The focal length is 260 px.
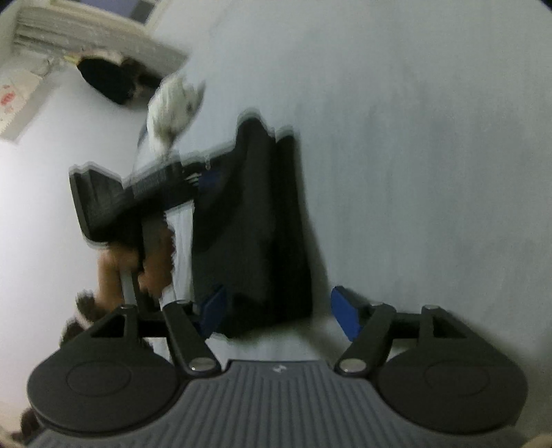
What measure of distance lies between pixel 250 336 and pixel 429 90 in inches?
9.34

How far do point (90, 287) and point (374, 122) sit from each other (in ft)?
6.151

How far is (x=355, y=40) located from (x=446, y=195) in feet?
0.630

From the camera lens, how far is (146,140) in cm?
116.3

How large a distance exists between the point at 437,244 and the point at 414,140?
6.8 cm

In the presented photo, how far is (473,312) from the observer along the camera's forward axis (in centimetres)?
9.3

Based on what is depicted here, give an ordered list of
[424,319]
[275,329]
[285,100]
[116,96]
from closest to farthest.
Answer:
[424,319]
[275,329]
[285,100]
[116,96]

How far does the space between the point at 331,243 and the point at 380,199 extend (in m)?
0.045

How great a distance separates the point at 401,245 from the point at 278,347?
0.382ft

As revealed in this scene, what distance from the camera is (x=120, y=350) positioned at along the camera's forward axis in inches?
2.22

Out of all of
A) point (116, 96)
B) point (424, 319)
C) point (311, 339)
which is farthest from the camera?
point (116, 96)

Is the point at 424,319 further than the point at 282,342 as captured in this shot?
No

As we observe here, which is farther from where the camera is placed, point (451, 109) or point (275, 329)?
point (275, 329)

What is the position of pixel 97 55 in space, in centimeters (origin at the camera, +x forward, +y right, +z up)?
(152.0, -169.4, 162.2)

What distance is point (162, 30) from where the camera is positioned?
1681 millimetres

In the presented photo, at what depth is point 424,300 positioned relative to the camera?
0.378 ft

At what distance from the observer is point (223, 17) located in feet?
2.950

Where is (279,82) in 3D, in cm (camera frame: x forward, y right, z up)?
(28.4, 0.2, 18.3)

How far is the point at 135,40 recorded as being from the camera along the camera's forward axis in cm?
159.8

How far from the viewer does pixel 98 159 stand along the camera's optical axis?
5.525 feet

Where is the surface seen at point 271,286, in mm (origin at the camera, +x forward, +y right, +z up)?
(186, -5, -42)

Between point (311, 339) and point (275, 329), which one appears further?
point (275, 329)

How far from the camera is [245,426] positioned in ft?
0.128
